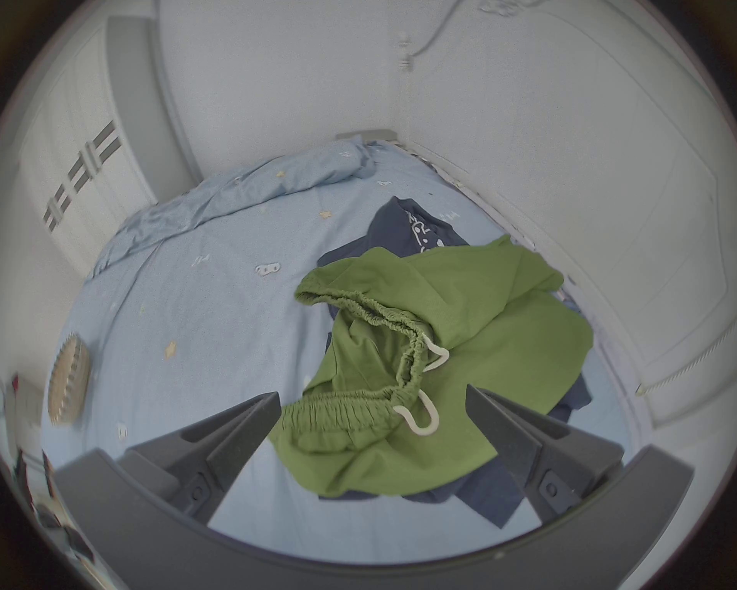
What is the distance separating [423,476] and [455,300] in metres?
0.171

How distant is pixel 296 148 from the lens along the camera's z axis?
1232 millimetres

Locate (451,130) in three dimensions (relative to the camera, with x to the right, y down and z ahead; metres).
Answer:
(0.275, -0.541, 0.511)

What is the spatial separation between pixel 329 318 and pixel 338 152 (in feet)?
2.020

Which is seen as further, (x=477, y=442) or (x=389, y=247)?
(x=389, y=247)

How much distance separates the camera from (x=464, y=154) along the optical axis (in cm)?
50.1

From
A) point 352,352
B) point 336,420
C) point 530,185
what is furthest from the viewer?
point 530,185

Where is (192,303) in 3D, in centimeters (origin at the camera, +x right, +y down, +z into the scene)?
(-35.1, 1.7, 31.7)

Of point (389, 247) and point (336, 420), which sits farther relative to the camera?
point (389, 247)

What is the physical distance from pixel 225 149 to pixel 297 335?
1709 mm

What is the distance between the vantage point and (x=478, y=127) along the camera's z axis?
15.72 inches

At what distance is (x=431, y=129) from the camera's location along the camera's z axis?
0.622m

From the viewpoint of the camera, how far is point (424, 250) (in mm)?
321

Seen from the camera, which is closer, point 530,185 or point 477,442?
point 477,442

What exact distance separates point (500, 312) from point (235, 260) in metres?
0.496

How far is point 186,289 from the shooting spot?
13.50 inches

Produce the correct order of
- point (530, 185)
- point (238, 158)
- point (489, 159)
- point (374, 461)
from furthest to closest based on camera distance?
point (238, 158)
point (489, 159)
point (530, 185)
point (374, 461)

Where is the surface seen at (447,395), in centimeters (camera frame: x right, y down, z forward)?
(7.6, 9.7, 17.2)

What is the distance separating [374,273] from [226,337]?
0.818ft

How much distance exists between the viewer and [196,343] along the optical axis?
265mm

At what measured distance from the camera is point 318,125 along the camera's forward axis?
1140mm

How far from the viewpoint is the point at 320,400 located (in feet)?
0.558

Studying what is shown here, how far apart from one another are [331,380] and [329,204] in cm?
44.3
